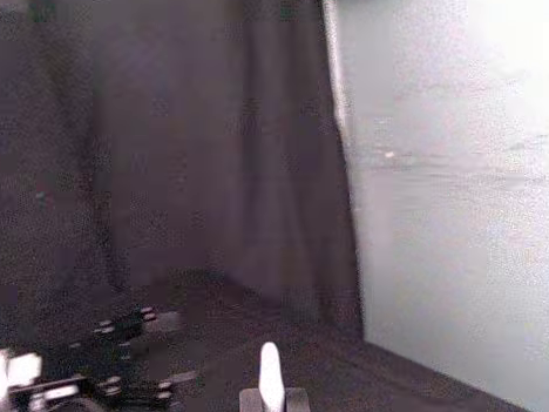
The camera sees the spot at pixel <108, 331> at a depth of 41.5 cm.
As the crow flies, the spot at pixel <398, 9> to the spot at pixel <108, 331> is 65.9 cm.
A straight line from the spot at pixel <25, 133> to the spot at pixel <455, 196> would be 69.9 cm long.
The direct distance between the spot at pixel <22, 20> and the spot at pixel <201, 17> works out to 28.6 cm.
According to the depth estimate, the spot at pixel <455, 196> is 77.3 cm from the camera.
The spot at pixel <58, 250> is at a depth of 77.2 cm.
